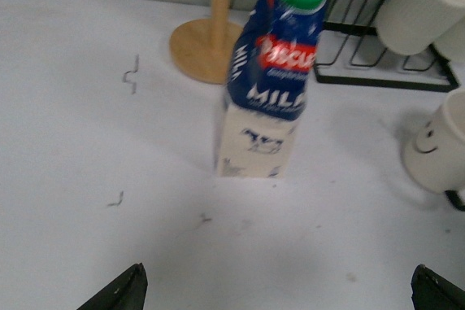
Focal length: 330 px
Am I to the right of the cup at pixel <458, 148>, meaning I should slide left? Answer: no
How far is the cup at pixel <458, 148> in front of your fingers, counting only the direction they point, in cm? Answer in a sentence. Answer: The approach-axis offset between the TCP and the cup at pixel <458, 148> is 22.5 centimeters.
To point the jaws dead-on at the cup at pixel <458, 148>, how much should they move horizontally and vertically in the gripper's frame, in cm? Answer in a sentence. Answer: In the gripper's frame, pointing the fingers straight at the cup at pixel <458, 148> calls for a shift of 20.5 centimeters to the right and 4.8 centimeters down.
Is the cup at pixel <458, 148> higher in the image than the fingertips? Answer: Yes.
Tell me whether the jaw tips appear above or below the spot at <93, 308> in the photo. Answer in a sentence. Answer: The jaw tips appear above the spot at <93, 308> in the photo.
